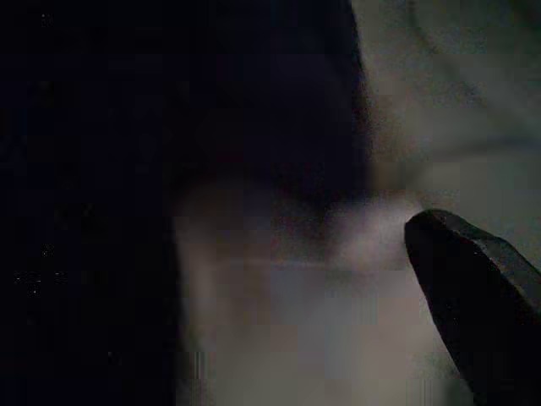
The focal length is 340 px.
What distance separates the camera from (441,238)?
0.08 meters

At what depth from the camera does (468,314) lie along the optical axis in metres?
0.07

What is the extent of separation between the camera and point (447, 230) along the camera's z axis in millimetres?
81

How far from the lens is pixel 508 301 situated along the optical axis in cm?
6.2

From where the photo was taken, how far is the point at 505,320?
0.203 feet

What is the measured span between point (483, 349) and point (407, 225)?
0.04 m

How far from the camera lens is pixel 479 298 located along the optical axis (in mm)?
69

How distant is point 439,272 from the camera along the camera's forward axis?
8.4 centimetres

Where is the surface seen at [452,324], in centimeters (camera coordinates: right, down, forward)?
(4.2, 2.8, 7.8)

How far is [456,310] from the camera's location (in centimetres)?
7.6

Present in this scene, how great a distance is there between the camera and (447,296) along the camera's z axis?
0.262 feet

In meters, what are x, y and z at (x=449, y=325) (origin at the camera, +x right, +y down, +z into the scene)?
(0.042, 0.029, 0.080)

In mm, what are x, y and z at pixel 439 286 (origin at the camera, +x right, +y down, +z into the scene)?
(42, 21, 83)

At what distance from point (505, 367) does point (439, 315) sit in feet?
0.07
